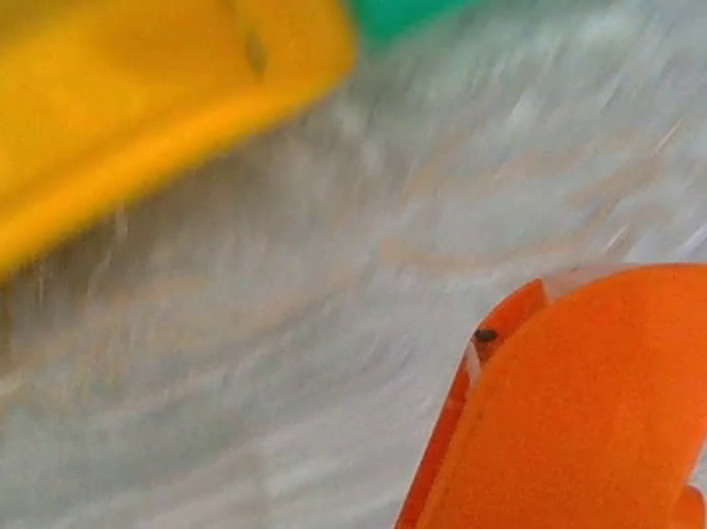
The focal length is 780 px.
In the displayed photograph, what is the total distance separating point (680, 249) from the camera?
0.16m

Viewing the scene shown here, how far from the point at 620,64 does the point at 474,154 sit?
37 mm

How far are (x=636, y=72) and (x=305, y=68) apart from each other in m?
0.08

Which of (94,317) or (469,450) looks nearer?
(469,450)

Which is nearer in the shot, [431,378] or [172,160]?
[172,160]

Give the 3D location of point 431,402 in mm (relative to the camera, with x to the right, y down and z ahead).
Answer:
(16, 28, 154)

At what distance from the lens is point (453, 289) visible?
0.16m

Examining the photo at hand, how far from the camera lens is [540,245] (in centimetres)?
15.8

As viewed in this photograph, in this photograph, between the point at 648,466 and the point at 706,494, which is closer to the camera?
the point at 648,466

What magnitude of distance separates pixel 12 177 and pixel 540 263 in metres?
0.10

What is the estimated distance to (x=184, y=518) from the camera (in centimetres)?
15.2

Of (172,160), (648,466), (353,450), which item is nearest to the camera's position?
(648,466)

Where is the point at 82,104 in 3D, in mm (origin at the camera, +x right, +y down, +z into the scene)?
(-39, -23, 122)

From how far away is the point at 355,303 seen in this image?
15.7cm

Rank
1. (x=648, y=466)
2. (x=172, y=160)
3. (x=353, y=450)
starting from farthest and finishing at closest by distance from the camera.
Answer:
(x=353, y=450)
(x=172, y=160)
(x=648, y=466)

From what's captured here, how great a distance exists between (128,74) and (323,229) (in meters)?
0.05

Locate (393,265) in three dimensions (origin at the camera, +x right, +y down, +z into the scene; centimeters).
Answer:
(0.8, 0.0, 15.8)

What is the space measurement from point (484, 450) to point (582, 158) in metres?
0.11

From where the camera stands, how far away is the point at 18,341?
6.20 inches

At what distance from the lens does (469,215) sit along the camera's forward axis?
0.16 metres

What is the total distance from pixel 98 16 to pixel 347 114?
0.06 m

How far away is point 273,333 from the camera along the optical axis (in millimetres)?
157

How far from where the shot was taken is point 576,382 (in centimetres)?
5.6
